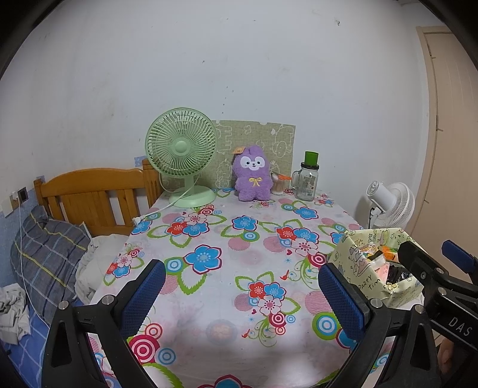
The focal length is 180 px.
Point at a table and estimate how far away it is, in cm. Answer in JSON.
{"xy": [209, 233], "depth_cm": 48.3}
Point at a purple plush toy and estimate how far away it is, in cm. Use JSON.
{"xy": [252, 178], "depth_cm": 65.4}
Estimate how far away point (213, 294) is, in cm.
30.5
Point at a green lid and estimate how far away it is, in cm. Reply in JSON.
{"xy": [311, 158], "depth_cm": 63.4}
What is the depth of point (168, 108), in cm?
62.1
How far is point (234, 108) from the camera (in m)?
0.65
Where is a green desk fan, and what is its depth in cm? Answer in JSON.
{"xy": [182, 155], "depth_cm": 49.4}
